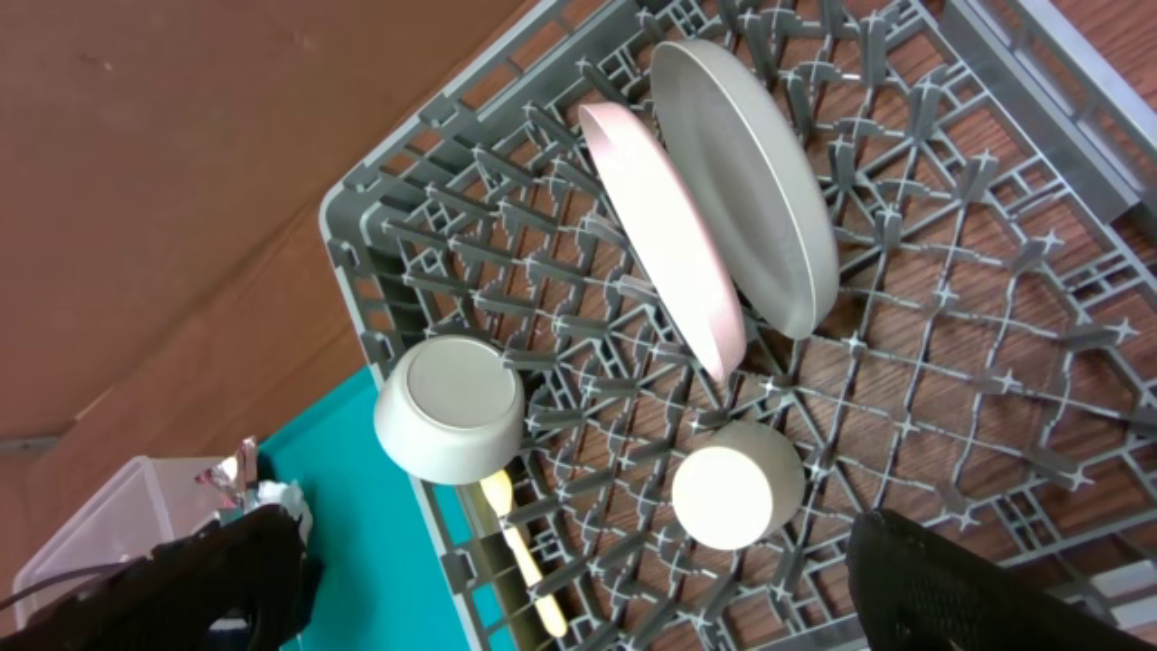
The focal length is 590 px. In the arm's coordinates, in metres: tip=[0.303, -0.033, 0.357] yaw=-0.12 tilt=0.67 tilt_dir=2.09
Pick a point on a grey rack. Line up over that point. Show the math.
Grey rack: pixel (959, 400)
Where the gripper would land: (791, 415)
Offset right in the image ≈ 0.100 m
Offset up in the image ≈ 0.012 m
Image right, in the arm's axes = (cos(yaw), sin(yaw)) = (cos(-0.12), sin(-0.12)) = (0.993, -0.120)
Image up, in the arm's axes = (-sin(yaw), cos(yaw)) = (0.120, 0.993)
Move = offset right × image right + offset up × image up = 0.100 × (0.993, -0.120) + 0.012 × (0.120, 0.993) = (0.101, 0.000) m
New position = tip + move = (0.303, -0.033) + (0.101, 0.000) = (0.404, -0.033) m
Distance to move = √(0.101² + 0.000²) = 0.101 m
Lined up already (within 0.02 m)? 0.101 ≥ 0.02, so no
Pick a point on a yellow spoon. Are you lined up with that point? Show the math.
Yellow spoon: pixel (496, 485)
Where the gripper would land: (791, 415)
Offset right in the image ≈ -0.222 m
Offset up in the image ≈ -0.061 m
Image right, in the arm's axes = (cos(yaw), sin(yaw)) = (cos(-0.12), sin(-0.12)) = (0.993, -0.120)
Image up, in the arm's axes = (-sin(yaw), cos(yaw)) = (0.120, 0.993)
Move = offset right × image right + offset up × image up = -0.222 × (0.993, -0.120) + (-0.061) × (0.120, 0.993) = (-0.228, -0.034) m
New position = tip + move = (0.303, -0.033) + (-0.228, -0.034) = (0.075, -0.067) m
Distance to move = √((-0.228)² + (-0.034)²) = 0.231 m
Lined up (within 0.02 m)? 0.231 ≥ 0.02, so no
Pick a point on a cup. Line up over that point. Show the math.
Cup: pixel (447, 409)
Where the gripper would land: (791, 415)
Offset right in the image ≈ -0.222 m
Offset up in the image ≈ 0.002 m
Image right, in the arm's axes = (cos(yaw), sin(yaw)) = (cos(-0.12), sin(-0.12)) = (0.993, -0.120)
Image up, in the arm's axes = (-sin(yaw), cos(yaw)) = (0.120, 0.993)
Move = offset right × image right + offset up × image up = -0.222 × (0.993, -0.120) + 0.002 × (0.120, 0.993) = (-0.220, 0.029) m
New position = tip + move = (0.303, -0.033) + (-0.220, 0.029) = (0.083, -0.004) m
Distance to move = √((-0.220)² + 0.029²) = 0.222 m
Lined up already (within 0.02 m)? 0.222 ≥ 0.02, so no
